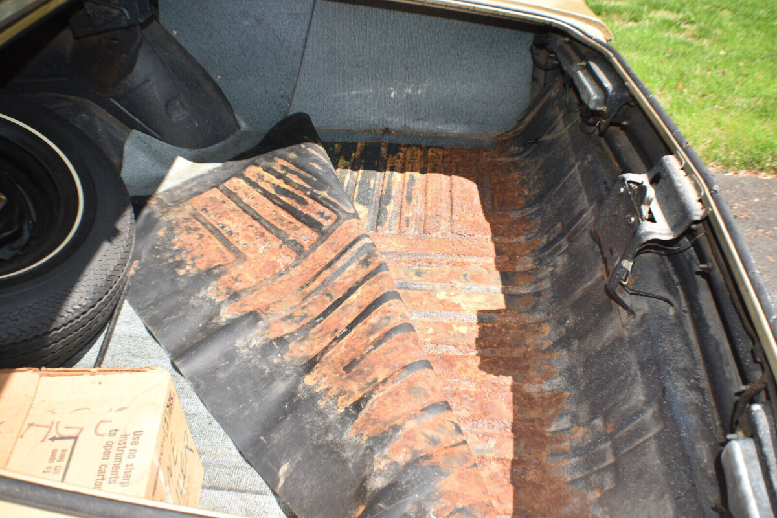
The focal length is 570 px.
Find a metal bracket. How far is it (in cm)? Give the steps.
Position in the image: (644, 217)
Opposite edges: (607, 291), (680, 169)
Apparent size = √((680 - 607)² + (291 - 169)²) = 142 px
Real size ≈ 21.9 cm
Distance = focal length × real size / apparent size = 570 × 21.9 / 142 = 87.9 cm
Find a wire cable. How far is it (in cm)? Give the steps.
Position in the image: (647, 294)
Opposite edges: (621, 285), (673, 303)
Apparent size = √((673 - 621)² + (303 - 285)²) = 55 px
Real size ≈ 9.0 cm
Distance = focal length × real size / apparent size = 570 × 9.0 / 55 = 93.3 cm
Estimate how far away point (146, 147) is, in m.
1.303
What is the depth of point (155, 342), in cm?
105.6
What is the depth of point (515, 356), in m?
1.119
